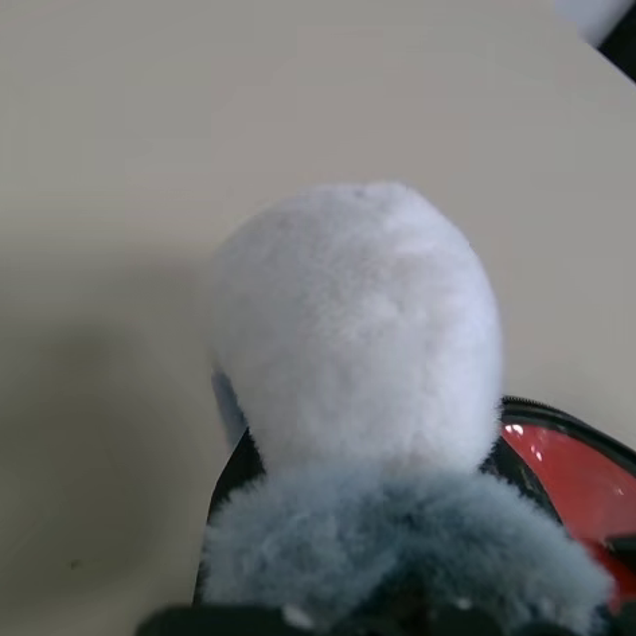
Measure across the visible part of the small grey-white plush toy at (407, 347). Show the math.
True size ~ 6.2 cm
Endpoints: (406, 588), (408, 189)
Size in the image = sqrt((408 - 406)**2 + (588 - 189)**2) = 399 px
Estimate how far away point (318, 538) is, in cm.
7.2
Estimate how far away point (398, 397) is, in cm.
7.1
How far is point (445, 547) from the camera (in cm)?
7.0
